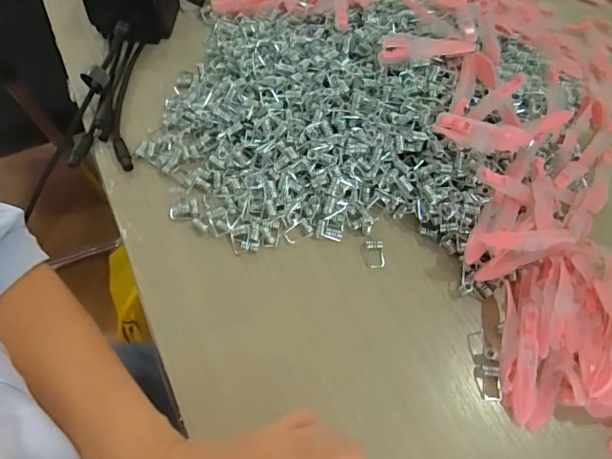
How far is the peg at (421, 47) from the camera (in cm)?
38.1
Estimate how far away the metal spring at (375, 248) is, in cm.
35.2
